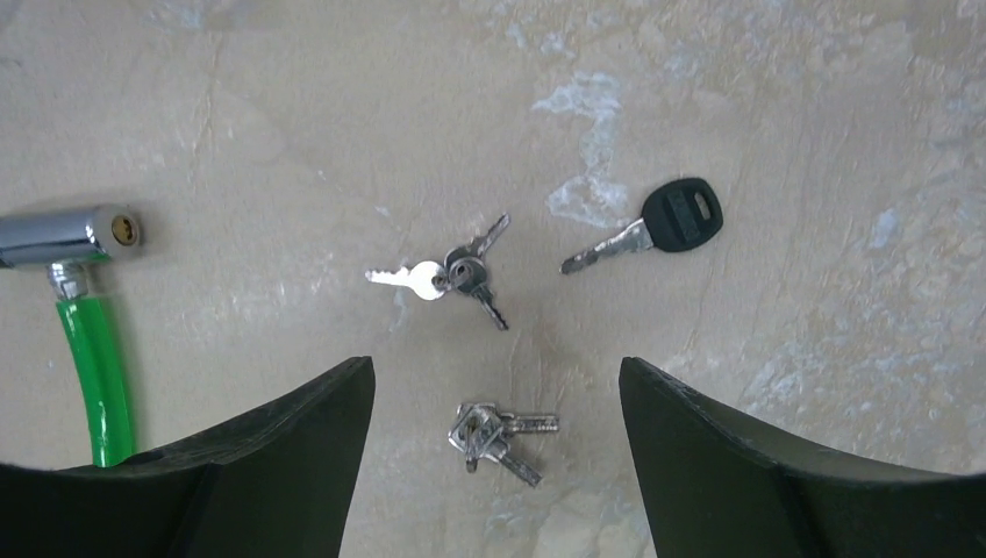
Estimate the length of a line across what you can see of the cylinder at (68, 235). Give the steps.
Real size ≈ 2.0 cm
Edges: (66, 210), (72, 263)
Apparent size = √((72 - 66)² + (263 - 210)²) = 53 px
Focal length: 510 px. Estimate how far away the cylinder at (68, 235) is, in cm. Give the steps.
Depth = focal length × real size / apparent size = 510 × 2.0 / 53 = 19.2 cm
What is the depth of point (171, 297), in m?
0.20
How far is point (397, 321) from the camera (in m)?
0.20
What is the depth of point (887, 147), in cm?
18.9
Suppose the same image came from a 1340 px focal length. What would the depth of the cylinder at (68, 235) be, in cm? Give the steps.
Depth = focal length × real size / apparent size = 1340 × 2.0 / 53 = 50.6 cm
